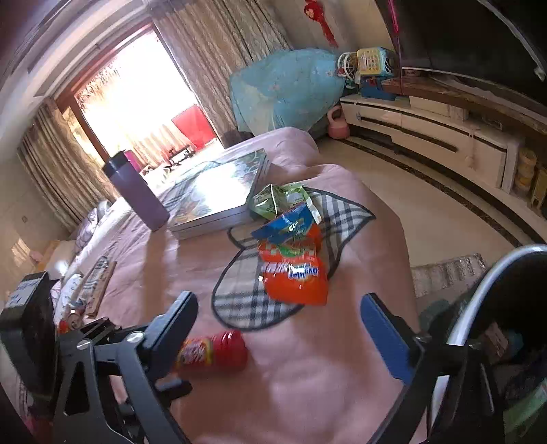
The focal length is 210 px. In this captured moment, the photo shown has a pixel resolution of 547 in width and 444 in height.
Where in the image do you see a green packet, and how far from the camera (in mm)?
(279, 198), 238 mm

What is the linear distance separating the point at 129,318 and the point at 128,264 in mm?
158

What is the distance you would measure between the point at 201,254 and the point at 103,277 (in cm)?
37.2

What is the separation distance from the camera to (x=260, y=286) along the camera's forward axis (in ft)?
0.617

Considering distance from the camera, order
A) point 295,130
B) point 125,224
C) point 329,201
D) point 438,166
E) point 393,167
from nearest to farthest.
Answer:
point 329,201 → point 295,130 → point 125,224 → point 438,166 → point 393,167

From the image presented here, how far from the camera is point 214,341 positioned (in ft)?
0.464

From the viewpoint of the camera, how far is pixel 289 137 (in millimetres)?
416

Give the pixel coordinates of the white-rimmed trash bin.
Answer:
(479, 294)

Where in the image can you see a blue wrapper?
(285,224)

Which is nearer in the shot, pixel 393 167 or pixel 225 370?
pixel 225 370

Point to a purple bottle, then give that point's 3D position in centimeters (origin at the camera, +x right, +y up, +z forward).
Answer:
(137, 190), at (-27.3, 8.7, 34.0)

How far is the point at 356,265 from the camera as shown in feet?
0.507

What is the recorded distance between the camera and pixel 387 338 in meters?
0.074

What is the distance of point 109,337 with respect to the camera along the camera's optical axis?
0.109m

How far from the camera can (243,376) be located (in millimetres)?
133

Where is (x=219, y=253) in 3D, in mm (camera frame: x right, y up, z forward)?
(-69, -23, 247)

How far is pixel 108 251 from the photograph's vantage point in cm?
48.4

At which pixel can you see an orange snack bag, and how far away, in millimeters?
(296, 277), 155 millimeters

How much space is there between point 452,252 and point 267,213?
2.164 feet

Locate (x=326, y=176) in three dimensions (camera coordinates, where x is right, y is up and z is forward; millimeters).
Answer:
(66, 78, 269)

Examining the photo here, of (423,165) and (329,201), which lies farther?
(423,165)

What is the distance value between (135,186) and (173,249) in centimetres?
16.4
